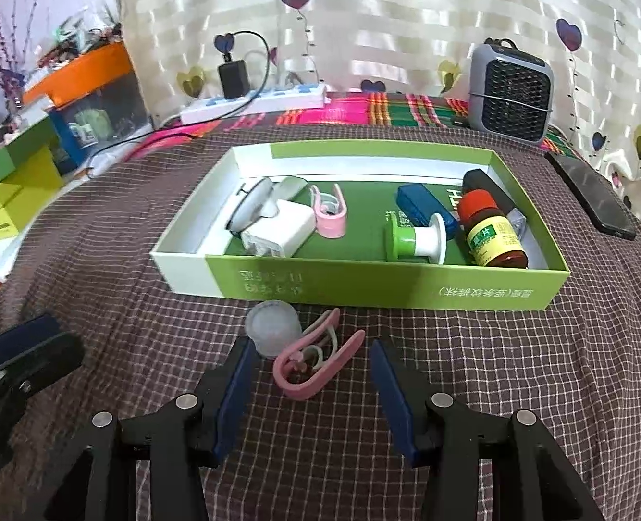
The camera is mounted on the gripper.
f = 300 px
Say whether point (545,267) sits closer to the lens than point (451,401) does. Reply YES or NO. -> NO
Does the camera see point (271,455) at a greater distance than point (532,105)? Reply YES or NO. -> NO
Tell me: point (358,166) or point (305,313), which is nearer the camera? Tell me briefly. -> Going with point (305,313).
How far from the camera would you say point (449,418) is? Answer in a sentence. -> The camera is 6.6 centimetres from point (449,418).
